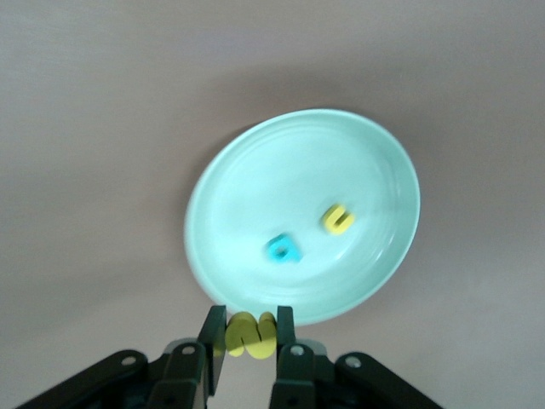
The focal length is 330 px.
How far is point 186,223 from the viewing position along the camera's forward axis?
0.912 feet

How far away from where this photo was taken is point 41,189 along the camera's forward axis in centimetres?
24.5

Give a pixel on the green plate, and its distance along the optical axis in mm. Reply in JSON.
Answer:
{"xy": [302, 217], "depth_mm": 293}

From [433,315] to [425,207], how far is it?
5.88 inches

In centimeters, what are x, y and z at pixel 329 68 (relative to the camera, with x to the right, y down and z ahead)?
(4.1, -10.4, 24.9)

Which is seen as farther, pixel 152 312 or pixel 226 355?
pixel 226 355

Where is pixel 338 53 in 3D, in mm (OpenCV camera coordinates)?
(48, -114, 245)

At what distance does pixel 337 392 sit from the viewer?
10.5cm

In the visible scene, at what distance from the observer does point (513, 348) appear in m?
0.443

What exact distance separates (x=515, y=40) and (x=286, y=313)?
0.291m

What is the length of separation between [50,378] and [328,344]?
0.284m

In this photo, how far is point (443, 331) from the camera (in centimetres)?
40.0

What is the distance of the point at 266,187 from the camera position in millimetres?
274

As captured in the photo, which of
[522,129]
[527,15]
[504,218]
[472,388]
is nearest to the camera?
[527,15]

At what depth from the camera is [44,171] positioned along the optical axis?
240mm

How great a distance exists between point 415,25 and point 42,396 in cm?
30.1

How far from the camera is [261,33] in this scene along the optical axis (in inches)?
9.06

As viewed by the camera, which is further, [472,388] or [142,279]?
[472,388]
